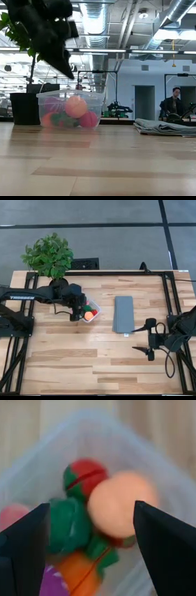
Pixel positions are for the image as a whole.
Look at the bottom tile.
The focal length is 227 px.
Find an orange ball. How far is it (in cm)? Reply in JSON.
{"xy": [116, 504], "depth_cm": 16.7}
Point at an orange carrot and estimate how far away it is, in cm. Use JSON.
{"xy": [76, 575], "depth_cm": 17.7}
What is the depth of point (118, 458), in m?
0.252
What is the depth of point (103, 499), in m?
0.173
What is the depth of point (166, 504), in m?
0.231
